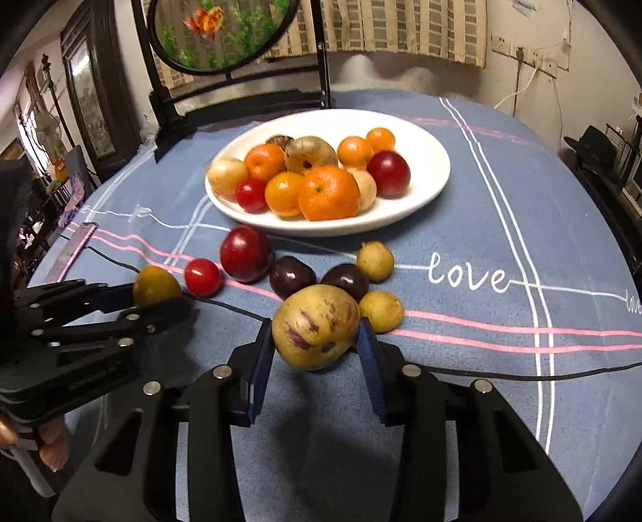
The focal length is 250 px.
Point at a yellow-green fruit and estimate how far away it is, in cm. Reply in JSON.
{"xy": [382, 307], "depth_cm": 13.2}
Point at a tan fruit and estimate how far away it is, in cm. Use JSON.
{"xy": [226, 173], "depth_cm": 20.1}
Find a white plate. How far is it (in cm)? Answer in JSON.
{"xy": [426, 156], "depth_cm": 23.0}
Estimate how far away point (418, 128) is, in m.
0.252
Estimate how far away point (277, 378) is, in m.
0.133
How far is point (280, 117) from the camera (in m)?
0.412
